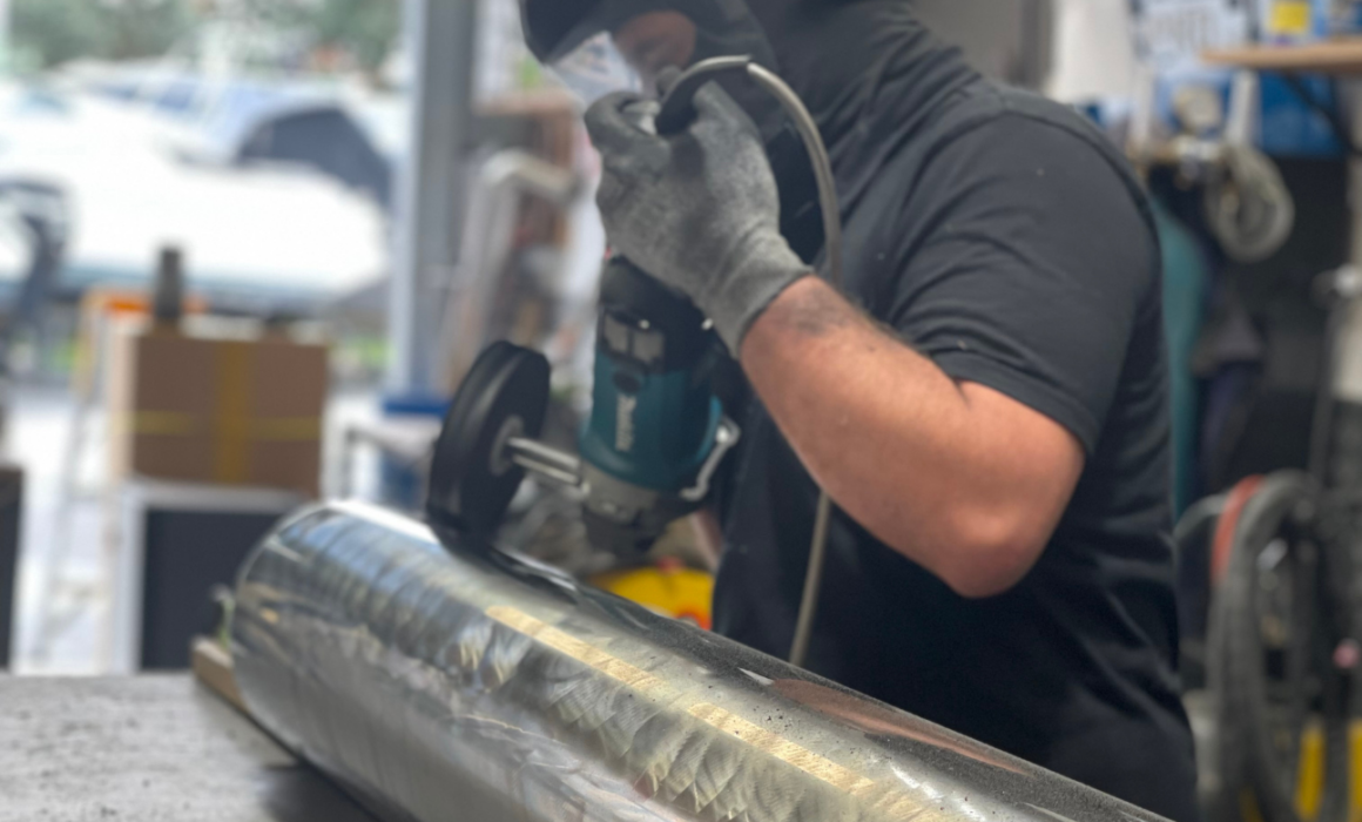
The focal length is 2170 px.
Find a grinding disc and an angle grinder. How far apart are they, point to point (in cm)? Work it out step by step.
Grinding disc: at (485, 438), depth ≈ 155.9 cm
Angle grinder: at (631, 392), depth ≈ 147.9 cm
Gap in the image plane ≈ 11.1 cm
Depth gap = 155.9 - 147.9 = 8.0 cm
Total distance = sqrt(gap in the image plane^2 + depth gap^2) = sqrt(11.1^2 + 8.0^2) = 13.7 cm
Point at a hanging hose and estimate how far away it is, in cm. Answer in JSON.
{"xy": [1249, 204], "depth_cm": 343.5}
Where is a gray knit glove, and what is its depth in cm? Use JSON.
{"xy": [695, 206], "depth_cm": 139.5}
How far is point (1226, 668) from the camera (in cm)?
295.5
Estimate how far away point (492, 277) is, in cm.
466.9
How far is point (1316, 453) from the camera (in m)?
3.523
